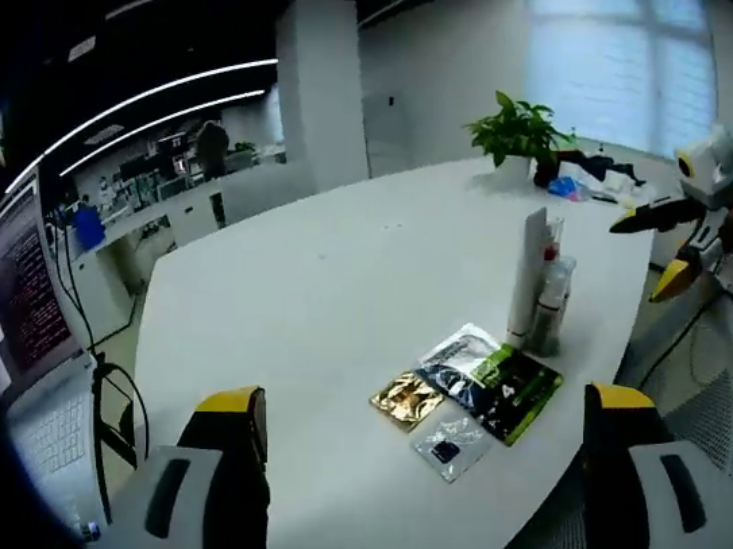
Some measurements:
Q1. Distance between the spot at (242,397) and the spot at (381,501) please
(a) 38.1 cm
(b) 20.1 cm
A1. b

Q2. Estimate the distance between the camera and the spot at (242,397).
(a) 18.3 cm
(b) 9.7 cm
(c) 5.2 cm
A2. b

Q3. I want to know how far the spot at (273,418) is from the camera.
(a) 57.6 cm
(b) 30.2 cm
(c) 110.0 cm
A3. b

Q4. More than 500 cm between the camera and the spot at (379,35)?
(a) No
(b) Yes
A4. a

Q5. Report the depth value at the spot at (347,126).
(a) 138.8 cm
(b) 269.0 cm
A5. b

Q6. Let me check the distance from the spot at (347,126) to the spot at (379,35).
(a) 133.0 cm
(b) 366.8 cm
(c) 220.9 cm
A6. a

